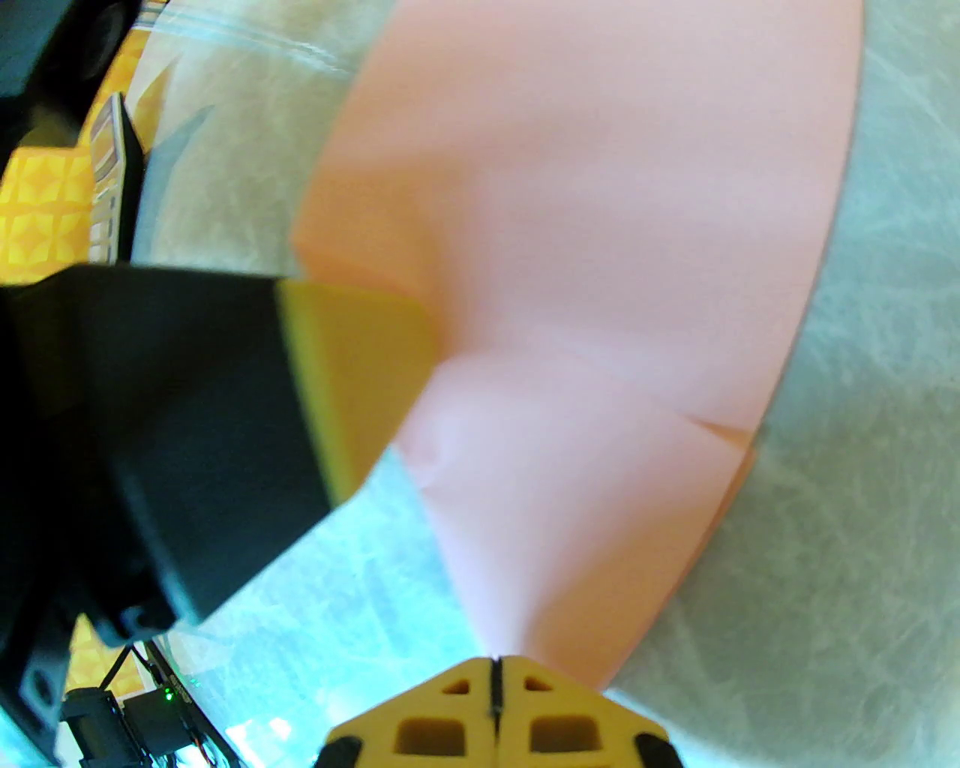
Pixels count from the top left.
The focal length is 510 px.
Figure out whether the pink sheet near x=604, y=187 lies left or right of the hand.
Right
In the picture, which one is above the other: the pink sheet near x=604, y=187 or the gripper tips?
The pink sheet near x=604, y=187
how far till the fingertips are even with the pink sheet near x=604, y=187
~34 mm
